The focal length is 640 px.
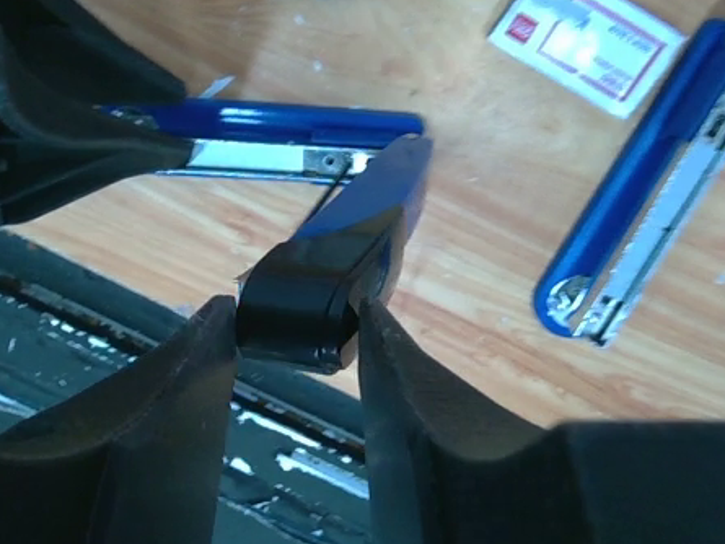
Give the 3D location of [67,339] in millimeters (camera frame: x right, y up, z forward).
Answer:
(-163, -37, 342)

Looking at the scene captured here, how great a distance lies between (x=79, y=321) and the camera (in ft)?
1.124

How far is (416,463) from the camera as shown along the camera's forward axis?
0.067m

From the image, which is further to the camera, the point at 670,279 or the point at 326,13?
the point at 670,279

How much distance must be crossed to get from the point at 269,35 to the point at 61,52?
0.091 metres

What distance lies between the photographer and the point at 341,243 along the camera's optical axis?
161mm

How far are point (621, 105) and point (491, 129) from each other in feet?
0.177

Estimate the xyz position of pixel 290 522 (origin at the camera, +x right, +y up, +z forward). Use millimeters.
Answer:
(-43, -149, 384)

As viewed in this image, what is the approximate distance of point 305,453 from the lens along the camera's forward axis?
36.6cm

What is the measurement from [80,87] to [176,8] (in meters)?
0.060

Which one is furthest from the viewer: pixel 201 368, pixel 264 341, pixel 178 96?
pixel 178 96

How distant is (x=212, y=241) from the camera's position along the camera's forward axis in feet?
1.027

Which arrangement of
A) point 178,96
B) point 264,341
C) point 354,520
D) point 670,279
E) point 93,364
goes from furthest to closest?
point 354,520 > point 93,364 > point 670,279 > point 178,96 > point 264,341

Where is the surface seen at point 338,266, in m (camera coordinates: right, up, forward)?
(-0.006, 0.001, 0.148)

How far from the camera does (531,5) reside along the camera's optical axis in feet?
0.820

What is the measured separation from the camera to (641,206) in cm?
27.7

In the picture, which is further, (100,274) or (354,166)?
(100,274)

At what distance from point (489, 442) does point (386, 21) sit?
232mm

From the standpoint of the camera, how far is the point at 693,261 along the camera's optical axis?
0.306m

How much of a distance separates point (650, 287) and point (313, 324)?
23.0 centimetres

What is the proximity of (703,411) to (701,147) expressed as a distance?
0.153 meters

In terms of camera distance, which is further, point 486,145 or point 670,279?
point 670,279

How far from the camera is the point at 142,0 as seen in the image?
26.6 centimetres
